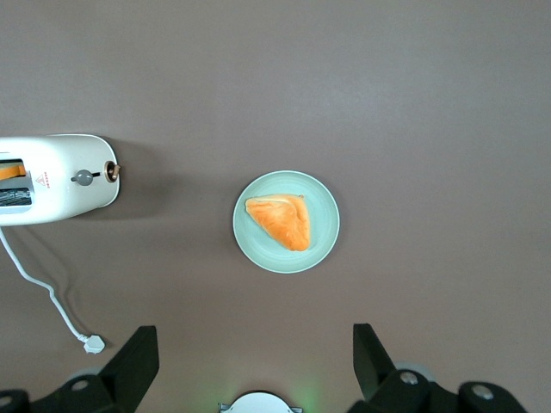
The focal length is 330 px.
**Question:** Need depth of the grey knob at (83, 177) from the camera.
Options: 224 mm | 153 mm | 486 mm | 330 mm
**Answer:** 486 mm

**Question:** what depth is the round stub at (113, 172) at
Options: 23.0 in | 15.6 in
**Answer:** 23.0 in

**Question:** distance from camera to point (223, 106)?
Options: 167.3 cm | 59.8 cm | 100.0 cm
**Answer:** 59.8 cm

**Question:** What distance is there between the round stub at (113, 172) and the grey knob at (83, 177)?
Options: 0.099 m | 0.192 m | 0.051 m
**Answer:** 0.099 m

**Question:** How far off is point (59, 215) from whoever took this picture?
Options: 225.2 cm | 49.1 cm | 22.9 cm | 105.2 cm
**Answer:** 49.1 cm

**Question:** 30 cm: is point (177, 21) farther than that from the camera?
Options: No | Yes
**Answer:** Yes

